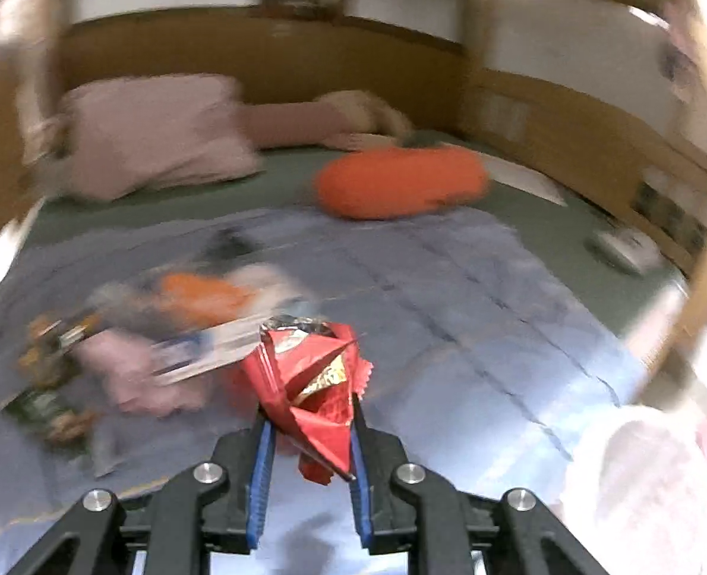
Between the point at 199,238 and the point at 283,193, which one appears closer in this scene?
the point at 199,238

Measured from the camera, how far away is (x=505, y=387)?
1.345 ft

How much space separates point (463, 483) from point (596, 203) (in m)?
1.419

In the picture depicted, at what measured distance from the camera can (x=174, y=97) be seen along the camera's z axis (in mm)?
796

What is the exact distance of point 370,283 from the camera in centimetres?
53.8

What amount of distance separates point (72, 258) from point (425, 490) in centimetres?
62.8

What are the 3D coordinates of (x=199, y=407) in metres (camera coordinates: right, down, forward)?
(-0.148, 0.117, 0.320)

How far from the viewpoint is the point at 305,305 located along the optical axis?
1.318ft

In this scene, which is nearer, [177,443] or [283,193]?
[177,443]

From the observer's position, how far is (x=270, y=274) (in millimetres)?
442

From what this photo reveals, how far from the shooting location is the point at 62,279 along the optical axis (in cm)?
42.6

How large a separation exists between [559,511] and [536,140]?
1583 millimetres

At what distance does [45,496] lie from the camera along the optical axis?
0.636ft

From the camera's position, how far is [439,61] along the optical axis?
1.537m

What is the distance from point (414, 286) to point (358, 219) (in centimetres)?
21.4

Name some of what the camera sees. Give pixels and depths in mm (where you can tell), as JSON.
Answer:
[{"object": "white trash bag", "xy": [642, 519]}, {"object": "blue blanket", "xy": [471, 336], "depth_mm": 477}, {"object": "crumpled red snack wrapper", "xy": [312, 386], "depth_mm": 111}]

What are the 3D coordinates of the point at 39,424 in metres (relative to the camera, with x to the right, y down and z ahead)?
(-0.291, 0.125, 0.229)

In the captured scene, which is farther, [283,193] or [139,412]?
[283,193]
